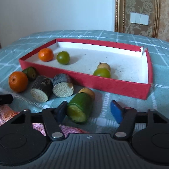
How wide is the green tomato near (63, 58), so I know how far to open the claw? I need it in meters. No need to be exact. Leave out the unit.
Answer: 0.03
Which is at a greater distance from the camera, the longan near (88, 91) or the green tomato near (63, 58)?
Answer: green tomato
What's the camera depth reading for the pink towel near (0, 115)? I need it in meters. No need to be exact. Leave out the unit.
Answer: 0.12
Distance between the cut cucumber near (80, 108) and the longan near (88, 91) please
I need it in meters. No need to be exact. Leave out the unit.
Answer: 0.04
At what distance from the camera does the green fruit near (102, 72) appear? I need it in meters. No need to be exact. Leave out the unit.
Answer: 0.19
